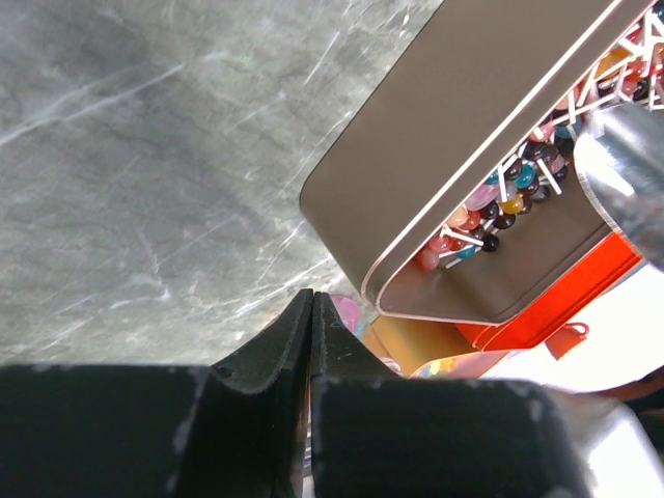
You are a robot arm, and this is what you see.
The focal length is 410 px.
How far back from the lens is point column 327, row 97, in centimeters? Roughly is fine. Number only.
15
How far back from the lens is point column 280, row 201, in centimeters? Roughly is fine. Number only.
18
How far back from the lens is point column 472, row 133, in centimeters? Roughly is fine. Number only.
13
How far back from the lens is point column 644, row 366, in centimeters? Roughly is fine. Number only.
78
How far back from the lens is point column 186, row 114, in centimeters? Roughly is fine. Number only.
13
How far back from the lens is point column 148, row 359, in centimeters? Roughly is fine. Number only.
21
